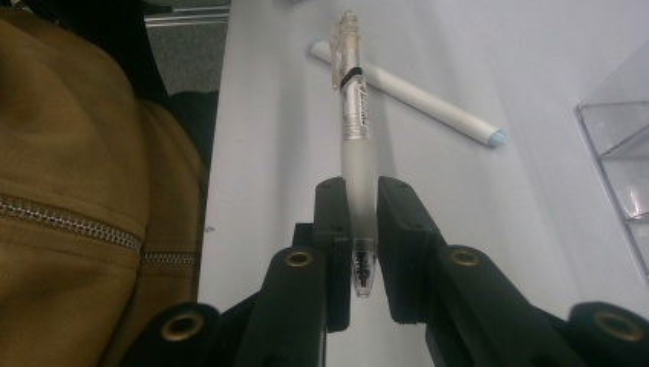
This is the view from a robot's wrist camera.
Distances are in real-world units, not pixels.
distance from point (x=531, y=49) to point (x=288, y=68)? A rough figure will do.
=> 183 millimeters
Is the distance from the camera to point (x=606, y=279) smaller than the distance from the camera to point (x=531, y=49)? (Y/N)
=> Y
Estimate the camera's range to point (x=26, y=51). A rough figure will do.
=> 179 millimeters
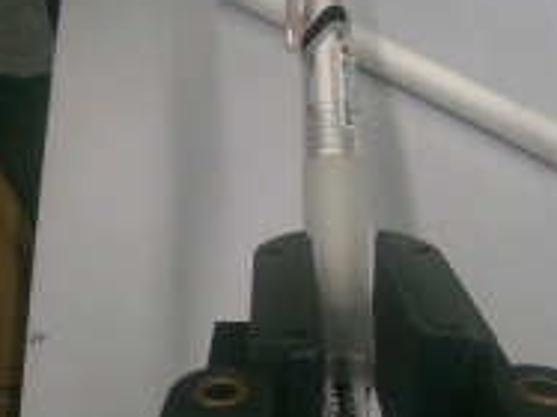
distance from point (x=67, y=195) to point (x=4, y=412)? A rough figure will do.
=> 75 millimeters
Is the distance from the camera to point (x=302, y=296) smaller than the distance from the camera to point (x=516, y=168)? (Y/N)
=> Y
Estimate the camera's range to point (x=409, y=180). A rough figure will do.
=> 220 millimeters
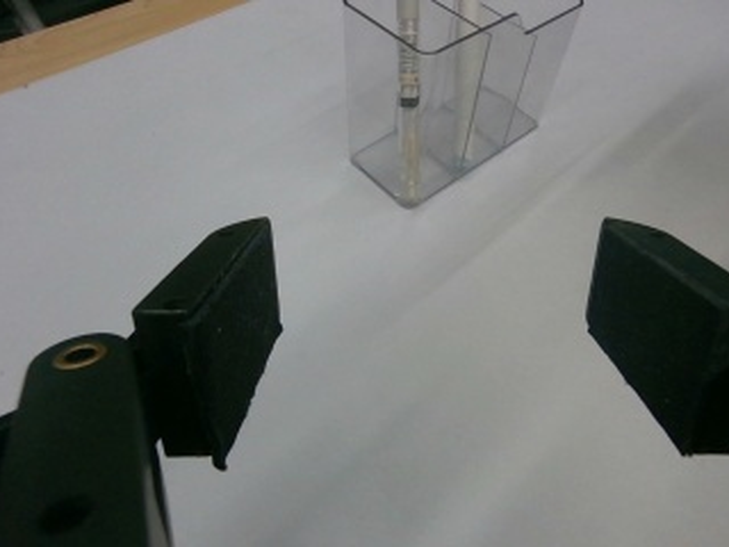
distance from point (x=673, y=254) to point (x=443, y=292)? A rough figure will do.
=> 178 millimeters
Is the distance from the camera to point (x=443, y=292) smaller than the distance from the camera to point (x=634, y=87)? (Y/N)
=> Y
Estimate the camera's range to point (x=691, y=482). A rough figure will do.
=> 204 millimeters
